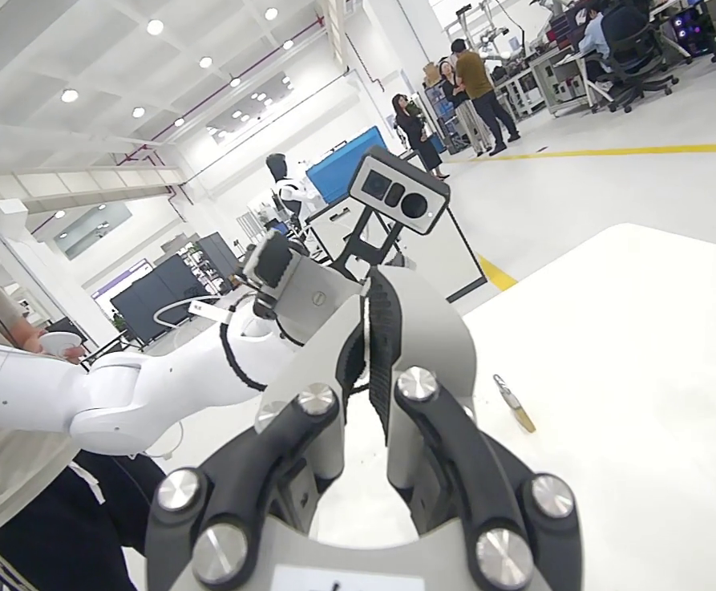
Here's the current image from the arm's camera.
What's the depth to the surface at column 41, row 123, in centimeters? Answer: 441.7 centimeters.
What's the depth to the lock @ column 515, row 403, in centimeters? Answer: 41.1 centimeters.
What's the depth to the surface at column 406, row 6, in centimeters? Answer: 458.5 centimeters.
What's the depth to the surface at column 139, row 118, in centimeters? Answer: 560.1 centimeters.
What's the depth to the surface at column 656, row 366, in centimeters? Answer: 37.2 centimeters.
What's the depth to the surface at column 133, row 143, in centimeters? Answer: 578.9 centimeters.
